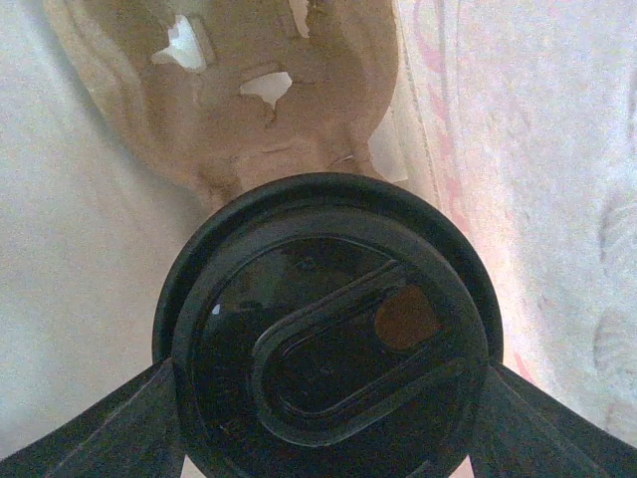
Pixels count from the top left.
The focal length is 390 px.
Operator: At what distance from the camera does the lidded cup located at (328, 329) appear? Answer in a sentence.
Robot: The picture puts the lidded cup located at (328, 329) at a depth of 8.9cm.
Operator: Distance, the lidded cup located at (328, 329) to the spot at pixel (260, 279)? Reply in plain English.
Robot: Straight-line distance, the lidded cup located at (328, 329) to the spot at pixel (260, 279): 1.9cm.
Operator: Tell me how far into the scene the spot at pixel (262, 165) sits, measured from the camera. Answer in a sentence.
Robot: Along the camera's viewing axis, the spot at pixel (262, 165) is 14.6cm out.
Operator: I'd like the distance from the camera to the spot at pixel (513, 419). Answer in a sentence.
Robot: The range from the camera to the spot at pixel (513, 419) is 7.2cm.
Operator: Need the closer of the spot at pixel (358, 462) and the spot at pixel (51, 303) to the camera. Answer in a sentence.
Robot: Of the spot at pixel (358, 462) and the spot at pixel (51, 303), the shallower in depth is the spot at pixel (358, 462).
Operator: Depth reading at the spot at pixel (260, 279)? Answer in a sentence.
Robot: Looking through the camera, the spot at pixel (260, 279) is about 8.6cm away.
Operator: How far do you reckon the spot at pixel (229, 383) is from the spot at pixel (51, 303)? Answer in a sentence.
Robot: The 3D distance between the spot at pixel (229, 383) and the spot at pixel (51, 303) comes to 10.7cm.
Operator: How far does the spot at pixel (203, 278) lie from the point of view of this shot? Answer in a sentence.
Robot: From the look of it, the spot at pixel (203, 278) is 8.5cm from the camera.
